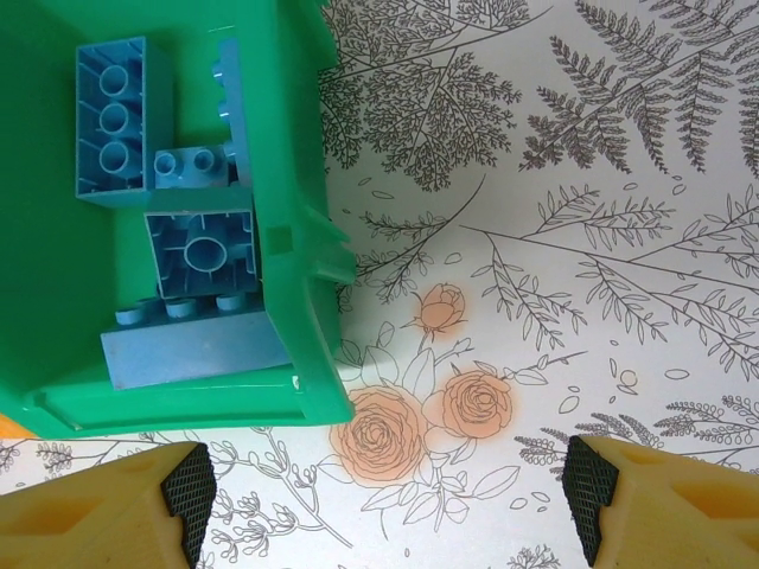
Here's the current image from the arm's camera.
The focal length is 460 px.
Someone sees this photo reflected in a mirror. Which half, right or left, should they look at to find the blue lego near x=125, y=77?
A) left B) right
B)

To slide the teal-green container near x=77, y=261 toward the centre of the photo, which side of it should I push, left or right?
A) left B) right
A)

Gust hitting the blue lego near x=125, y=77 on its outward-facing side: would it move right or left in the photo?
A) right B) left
A)

